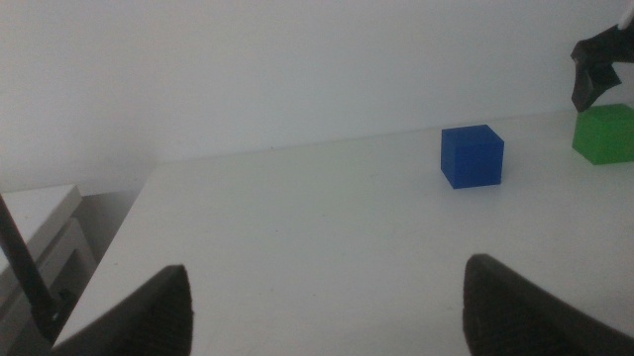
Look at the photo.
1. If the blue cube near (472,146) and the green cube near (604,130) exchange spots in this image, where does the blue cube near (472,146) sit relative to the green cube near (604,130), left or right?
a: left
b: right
b
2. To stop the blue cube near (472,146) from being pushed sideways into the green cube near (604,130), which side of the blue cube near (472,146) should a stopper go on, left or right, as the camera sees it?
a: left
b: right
b
